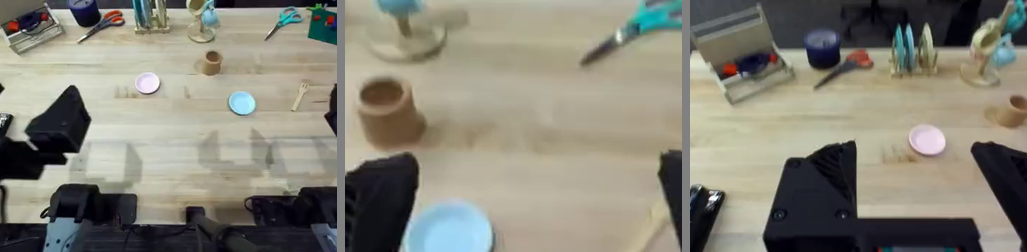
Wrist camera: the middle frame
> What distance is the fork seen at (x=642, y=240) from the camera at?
The scene depth at the fork seen at (x=642, y=240) is 490 mm.
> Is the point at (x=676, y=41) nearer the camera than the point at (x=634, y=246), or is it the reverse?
The nearer to the camera, of the point at (x=676, y=41) and the point at (x=634, y=246), is the point at (x=634, y=246).
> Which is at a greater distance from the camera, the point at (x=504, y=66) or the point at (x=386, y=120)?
Between the point at (x=504, y=66) and the point at (x=386, y=120), the greater distance from the camera belongs to the point at (x=504, y=66).
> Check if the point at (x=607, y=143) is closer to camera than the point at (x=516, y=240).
no
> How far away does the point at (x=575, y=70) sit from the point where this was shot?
Looking through the camera, the point at (x=575, y=70) is about 652 mm away.
